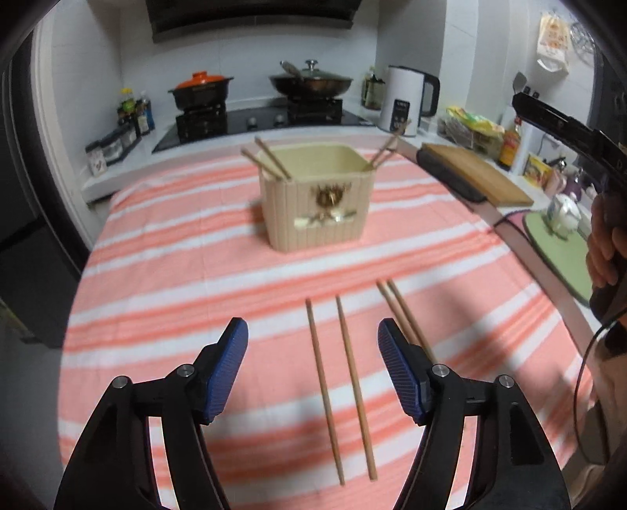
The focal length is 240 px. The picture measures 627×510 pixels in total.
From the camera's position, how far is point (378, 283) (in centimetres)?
33.6

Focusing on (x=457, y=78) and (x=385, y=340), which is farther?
(x=457, y=78)

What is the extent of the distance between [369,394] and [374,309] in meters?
0.114

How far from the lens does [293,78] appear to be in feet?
2.068

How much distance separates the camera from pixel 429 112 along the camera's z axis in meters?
0.641

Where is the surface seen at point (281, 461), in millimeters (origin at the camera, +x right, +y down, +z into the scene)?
(-29, 198, 174)

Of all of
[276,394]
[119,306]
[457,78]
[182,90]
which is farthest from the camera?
[457,78]

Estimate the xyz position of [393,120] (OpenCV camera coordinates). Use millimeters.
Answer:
(266, -451, 660)

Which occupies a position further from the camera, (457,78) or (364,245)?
(457,78)

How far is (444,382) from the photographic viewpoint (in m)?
0.066

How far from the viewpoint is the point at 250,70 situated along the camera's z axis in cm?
83.7

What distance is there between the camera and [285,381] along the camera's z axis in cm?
23.8

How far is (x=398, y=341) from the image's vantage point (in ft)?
0.307

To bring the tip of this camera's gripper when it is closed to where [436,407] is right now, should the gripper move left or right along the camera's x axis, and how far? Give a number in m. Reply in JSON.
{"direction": "right", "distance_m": 0.039}

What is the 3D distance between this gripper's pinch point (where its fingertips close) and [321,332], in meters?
0.161

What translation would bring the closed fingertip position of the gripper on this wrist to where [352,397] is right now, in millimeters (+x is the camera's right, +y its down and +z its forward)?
(44, 113, 96)

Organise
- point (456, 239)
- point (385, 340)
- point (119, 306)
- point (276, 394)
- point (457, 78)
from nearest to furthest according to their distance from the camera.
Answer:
1. point (385, 340)
2. point (276, 394)
3. point (119, 306)
4. point (456, 239)
5. point (457, 78)

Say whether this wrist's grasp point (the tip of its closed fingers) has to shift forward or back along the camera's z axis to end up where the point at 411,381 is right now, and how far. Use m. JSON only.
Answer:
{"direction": "back", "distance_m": 0.060}

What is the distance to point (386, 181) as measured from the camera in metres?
0.552

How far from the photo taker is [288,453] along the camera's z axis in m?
0.181

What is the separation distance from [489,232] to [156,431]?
2.191 ft

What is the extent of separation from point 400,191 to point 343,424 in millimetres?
483

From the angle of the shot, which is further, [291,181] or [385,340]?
[291,181]

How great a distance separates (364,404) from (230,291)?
22.2 cm

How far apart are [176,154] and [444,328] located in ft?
2.355

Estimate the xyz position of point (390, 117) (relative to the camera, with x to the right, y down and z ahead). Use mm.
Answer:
(258, -461, 658)

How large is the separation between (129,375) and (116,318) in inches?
3.77
